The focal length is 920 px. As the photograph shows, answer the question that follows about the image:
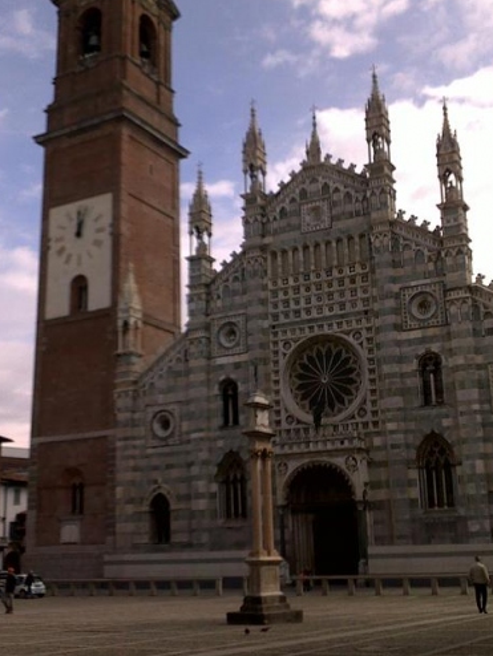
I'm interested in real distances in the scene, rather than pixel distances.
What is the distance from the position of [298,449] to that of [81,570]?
13.4 metres

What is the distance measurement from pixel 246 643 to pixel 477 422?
21400 millimetres

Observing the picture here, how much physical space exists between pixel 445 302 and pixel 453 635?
22688 millimetres

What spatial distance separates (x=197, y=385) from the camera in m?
43.6

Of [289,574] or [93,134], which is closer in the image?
[289,574]

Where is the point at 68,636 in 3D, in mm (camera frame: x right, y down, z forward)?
(-3820, 6628, 20028)

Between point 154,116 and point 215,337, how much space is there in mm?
15205

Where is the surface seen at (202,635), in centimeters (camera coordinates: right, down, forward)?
(-91, 637, 1926)

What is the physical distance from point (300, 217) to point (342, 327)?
594 centimetres

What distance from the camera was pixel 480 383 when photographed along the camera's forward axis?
37.1m

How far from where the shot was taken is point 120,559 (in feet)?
143

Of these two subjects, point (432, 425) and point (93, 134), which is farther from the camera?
point (93, 134)

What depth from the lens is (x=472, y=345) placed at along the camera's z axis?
37.5 metres

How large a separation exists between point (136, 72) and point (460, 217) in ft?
70.9

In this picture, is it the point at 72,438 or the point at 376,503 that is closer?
the point at 376,503

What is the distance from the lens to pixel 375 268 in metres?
40.5

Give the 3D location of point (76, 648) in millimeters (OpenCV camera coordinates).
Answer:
(-3115, 5878, 17102)

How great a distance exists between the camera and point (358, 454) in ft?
125

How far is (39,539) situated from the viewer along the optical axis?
4676 centimetres

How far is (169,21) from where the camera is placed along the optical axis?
182ft

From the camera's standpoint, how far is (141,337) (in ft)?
154
